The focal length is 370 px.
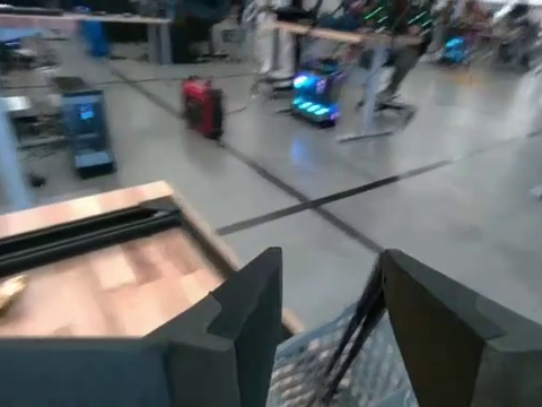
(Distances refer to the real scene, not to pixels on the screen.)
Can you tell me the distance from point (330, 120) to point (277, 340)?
3.575 meters

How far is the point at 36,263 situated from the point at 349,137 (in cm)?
301.7

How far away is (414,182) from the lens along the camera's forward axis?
2544 millimetres

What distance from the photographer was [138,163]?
103.81 inches

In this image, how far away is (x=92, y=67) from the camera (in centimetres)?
497.7

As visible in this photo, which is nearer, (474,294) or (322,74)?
(474,294)

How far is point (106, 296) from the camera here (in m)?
0.504

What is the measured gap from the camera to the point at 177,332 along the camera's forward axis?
6.1 centimetres

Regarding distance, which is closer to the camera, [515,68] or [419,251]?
[419,251]

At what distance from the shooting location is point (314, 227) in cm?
198.2

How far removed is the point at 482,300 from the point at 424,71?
626.9 cm

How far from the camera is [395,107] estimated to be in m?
3.978

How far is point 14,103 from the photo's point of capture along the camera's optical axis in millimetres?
3142

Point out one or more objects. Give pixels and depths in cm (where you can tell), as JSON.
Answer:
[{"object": "basket", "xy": [308, 356], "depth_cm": 29.0}, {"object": "dark fork handle", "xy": [369, 303]}]

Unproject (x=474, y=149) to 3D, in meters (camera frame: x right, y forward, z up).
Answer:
(1.848, 3.173, 0.487)

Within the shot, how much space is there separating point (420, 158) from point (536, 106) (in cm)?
293.9

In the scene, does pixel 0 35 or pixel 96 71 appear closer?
pixel 0 35

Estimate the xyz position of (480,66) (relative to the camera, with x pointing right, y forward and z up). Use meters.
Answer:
(3.084, 5.126, 2.022)
